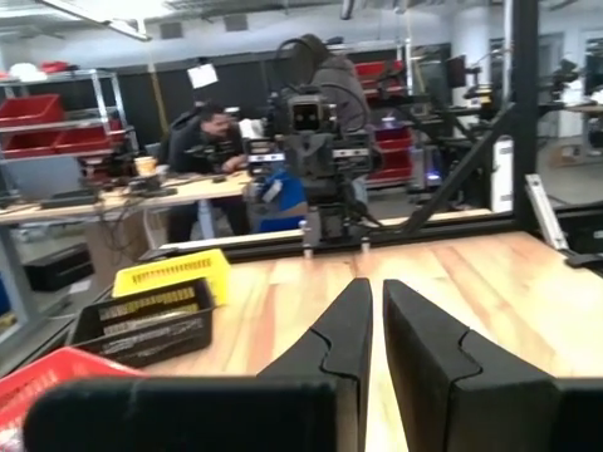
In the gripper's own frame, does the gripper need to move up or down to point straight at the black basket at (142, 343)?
down

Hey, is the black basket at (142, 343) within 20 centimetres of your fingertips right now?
no

